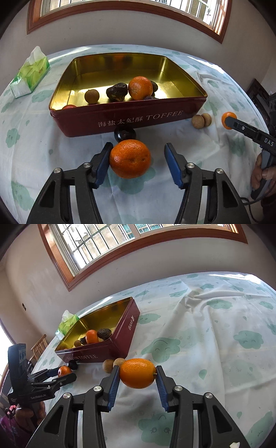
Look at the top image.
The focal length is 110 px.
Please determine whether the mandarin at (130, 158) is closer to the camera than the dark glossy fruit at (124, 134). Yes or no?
Yes
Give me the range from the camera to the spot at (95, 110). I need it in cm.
10.2 centimetres.
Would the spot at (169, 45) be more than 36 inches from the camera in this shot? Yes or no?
No
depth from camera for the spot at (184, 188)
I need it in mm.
Maybe 60 millimetres.
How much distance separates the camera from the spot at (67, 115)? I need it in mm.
Maybe 95 millimetres.
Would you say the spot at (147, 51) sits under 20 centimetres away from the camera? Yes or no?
No
